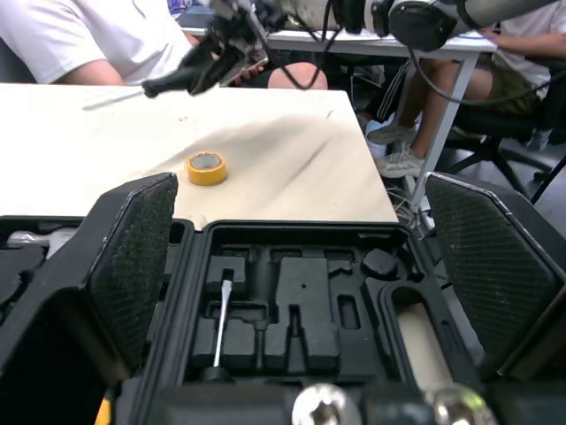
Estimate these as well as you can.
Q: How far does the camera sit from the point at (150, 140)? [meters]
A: Looks like 0.457 m.
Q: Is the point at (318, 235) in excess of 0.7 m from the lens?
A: No.
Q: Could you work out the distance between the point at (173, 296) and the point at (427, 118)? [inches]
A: Just about 51.3 in.
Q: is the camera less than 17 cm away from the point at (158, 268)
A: Yes.
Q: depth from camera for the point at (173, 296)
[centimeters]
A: Close to 24.4 cm.
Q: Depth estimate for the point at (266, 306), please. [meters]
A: I'd estimate 0.265 m.
